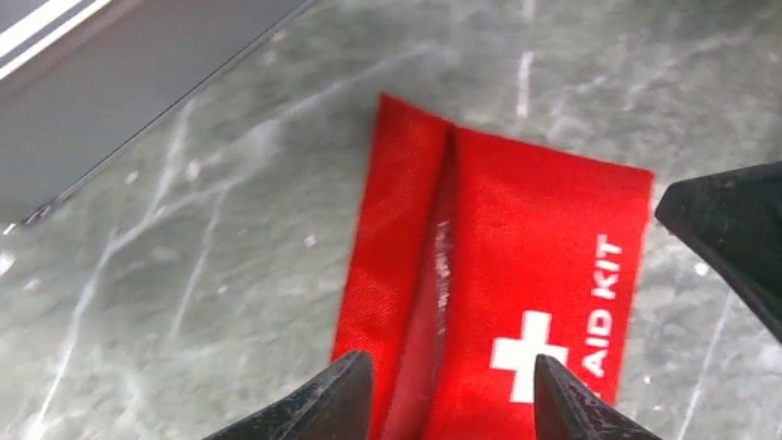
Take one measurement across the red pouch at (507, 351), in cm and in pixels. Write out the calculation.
Real span ≈ 12.4 cm
Edges: (339, 320), (618, 372)
Apparent span = √((618 − 339)² + (372 − 320)²) = 284 px
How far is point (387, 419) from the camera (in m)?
0.232
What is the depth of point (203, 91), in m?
0.213
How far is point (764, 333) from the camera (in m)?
0.346
